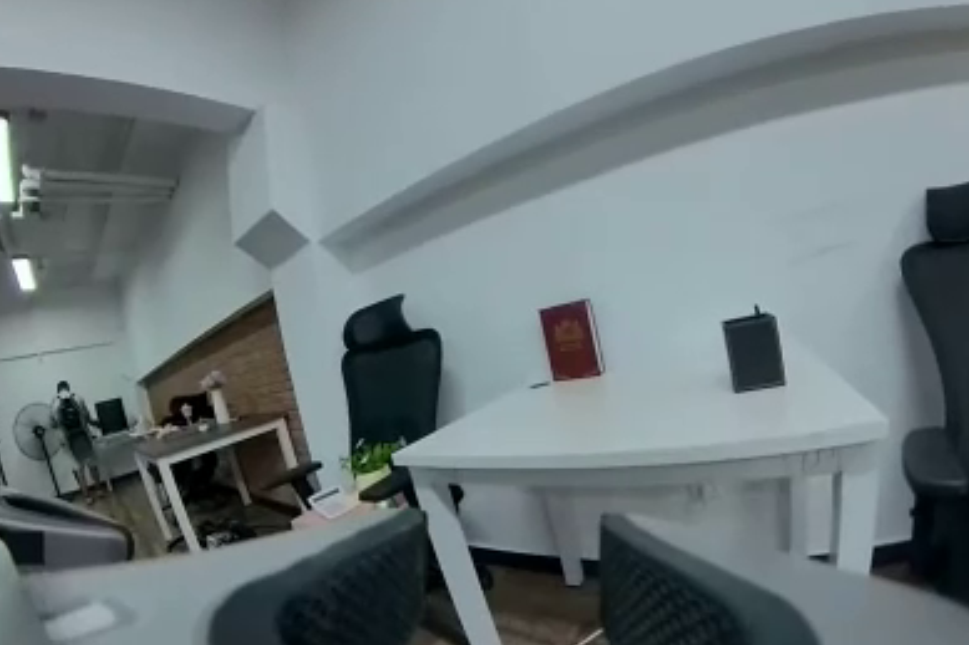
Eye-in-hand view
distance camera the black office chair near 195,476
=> 2527 millimeters
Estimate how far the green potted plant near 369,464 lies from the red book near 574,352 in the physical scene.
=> 743 millimeters
